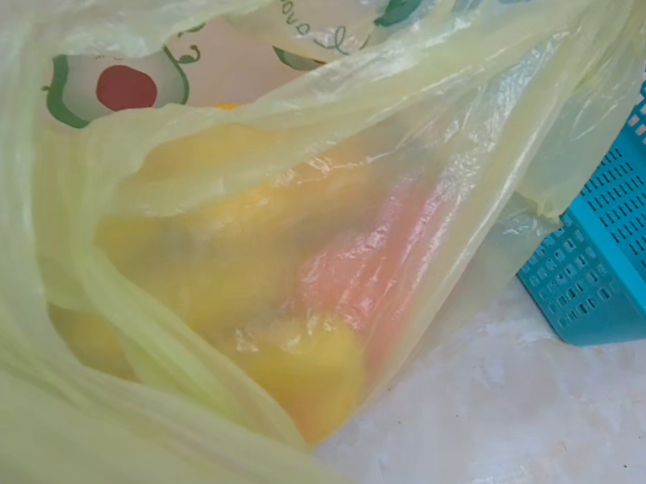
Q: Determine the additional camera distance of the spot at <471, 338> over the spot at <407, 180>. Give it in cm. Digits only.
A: 11.1
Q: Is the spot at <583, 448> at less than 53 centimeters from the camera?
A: Yes
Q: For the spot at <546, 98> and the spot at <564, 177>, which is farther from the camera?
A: spot at <564, 177>
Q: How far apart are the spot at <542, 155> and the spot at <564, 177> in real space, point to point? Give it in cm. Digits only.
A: 2.2
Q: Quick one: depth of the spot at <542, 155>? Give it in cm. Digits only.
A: 20.8
